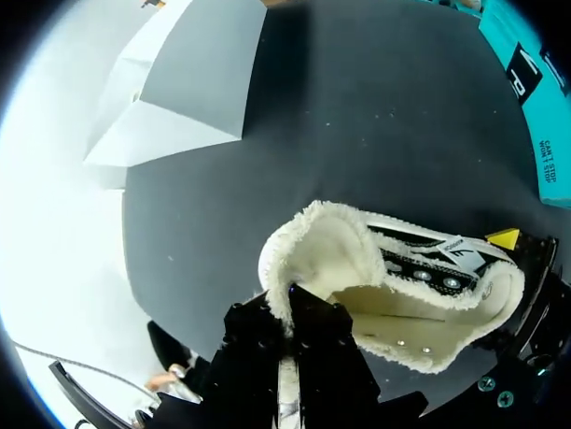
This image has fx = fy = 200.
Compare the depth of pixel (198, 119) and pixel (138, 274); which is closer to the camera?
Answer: pixel (198, 119)
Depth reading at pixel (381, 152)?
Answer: 16.9 centimetres
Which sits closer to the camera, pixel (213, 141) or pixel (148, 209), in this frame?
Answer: pixel (213, 141)
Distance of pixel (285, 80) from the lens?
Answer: 20.6 centimetres
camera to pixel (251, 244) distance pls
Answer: 22.9 centimetres
